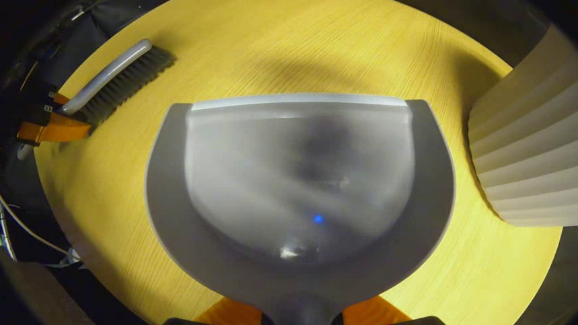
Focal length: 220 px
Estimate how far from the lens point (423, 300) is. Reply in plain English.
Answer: The camera is separated from point (423, 300) by 13.8 centimetres.
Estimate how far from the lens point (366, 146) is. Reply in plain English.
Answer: The camera is separated from point (366, 146) by 15.3 centimetres.
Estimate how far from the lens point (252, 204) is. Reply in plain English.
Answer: The camera is separated from point (252, 204) by 14.8 centimetres.
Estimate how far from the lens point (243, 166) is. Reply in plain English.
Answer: The camera is separated from point (243, 166) by 15.4 centimetres.
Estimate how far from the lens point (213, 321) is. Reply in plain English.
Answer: The camera is separated from point (213, 321) by 6.8 centimetres.
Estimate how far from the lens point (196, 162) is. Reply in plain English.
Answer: The camera is separated from point (196, 162) by 15.3 centimetres.
